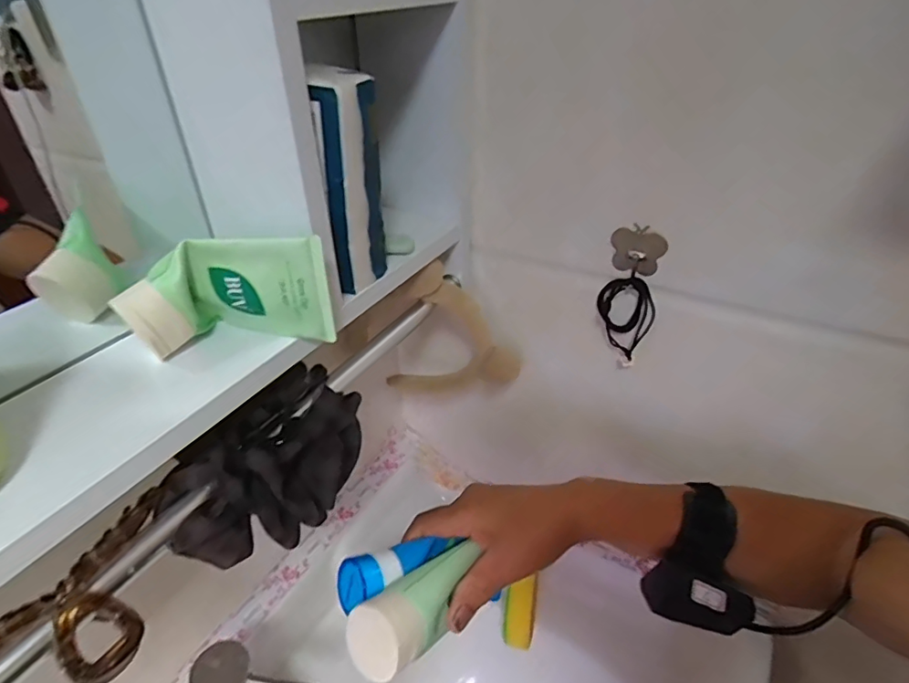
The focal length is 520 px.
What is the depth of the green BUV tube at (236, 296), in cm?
31.5
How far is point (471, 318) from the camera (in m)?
0.510
